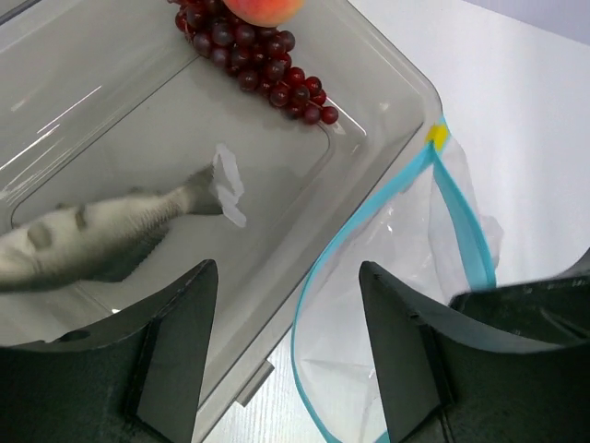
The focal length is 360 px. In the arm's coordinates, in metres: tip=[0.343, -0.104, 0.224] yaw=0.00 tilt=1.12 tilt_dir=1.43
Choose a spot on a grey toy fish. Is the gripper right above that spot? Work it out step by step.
Grey toy fish: pixel (95, 254)
Where the gripper would land: (232, 293)
Gap right in the picture ≈ -0.121 m
Gap up in the picture ≈ 0.029 m
Picture right, in the arm's axes = (cos(yaw), sin(yaw)) = (cos(0.00), sin(0.00)) = (1.000, 0.000)
Picture up, in the arm's axes = (-sin(yaw), cos(yaw)) = (0.000, 1.000)
Move = gap right * picture right + gap up * picture up = -0.121 * (1.000, 0.000) + 0.029 * (0.000, 1.000) = (-0.121, 0.029) m
New position = tip + move = (0.343, -0.104) + (-0.121, 0.029) = (0.222, -0.075) m
Distance to move = sqrt((-0.121)^2 + 0.029^2) = 0.124 m
Lined up (within 0.02 m)? 0.124 >= 0.02, so no
